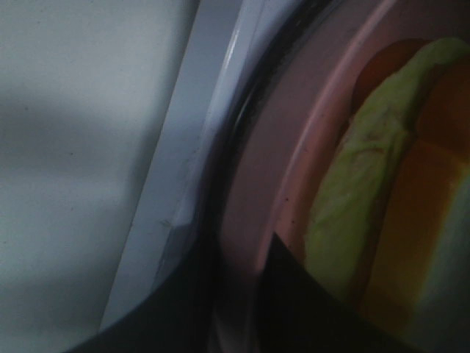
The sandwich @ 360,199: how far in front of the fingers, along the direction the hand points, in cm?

2.3 cm

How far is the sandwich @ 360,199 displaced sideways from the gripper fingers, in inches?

1.9 in to the right

